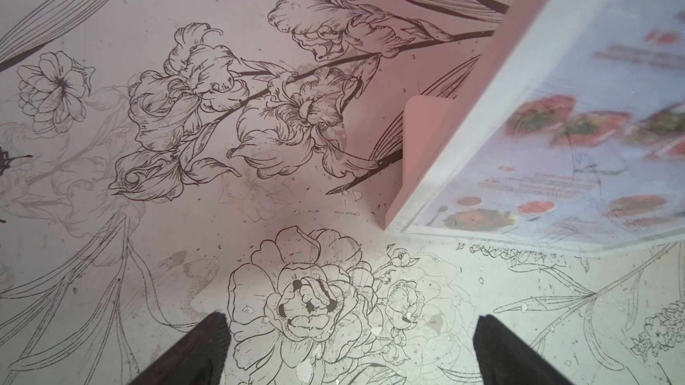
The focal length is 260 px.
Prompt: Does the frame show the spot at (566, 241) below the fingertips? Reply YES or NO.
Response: NO.

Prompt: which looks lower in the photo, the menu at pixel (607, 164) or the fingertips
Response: The fingertips.

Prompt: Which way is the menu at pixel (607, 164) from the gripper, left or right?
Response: Right.

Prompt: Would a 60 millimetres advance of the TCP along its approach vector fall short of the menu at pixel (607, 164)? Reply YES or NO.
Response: NO.

